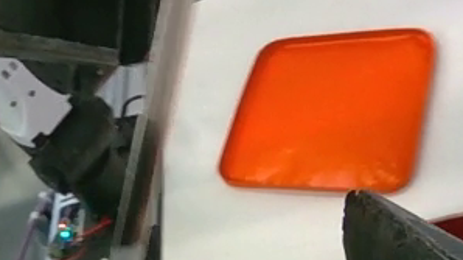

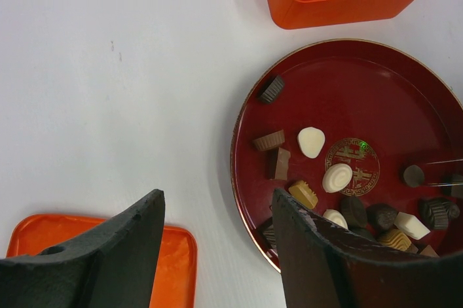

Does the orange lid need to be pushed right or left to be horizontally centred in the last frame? Right
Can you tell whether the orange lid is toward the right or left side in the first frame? Right
